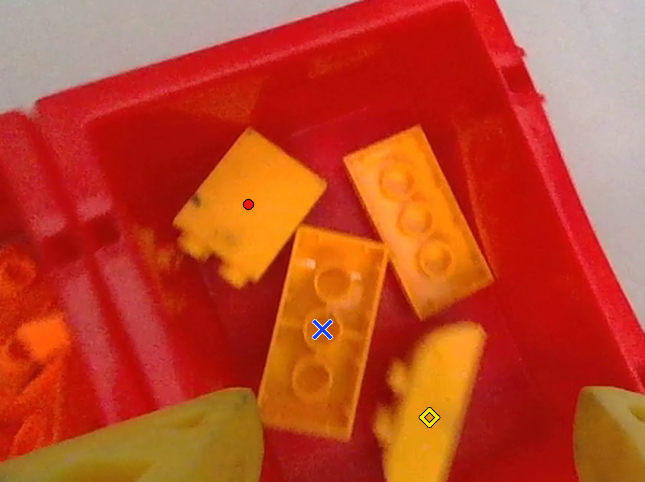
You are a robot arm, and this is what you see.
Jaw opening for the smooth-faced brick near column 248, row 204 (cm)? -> 3.2cm
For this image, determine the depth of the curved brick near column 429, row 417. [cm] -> 18.4cm
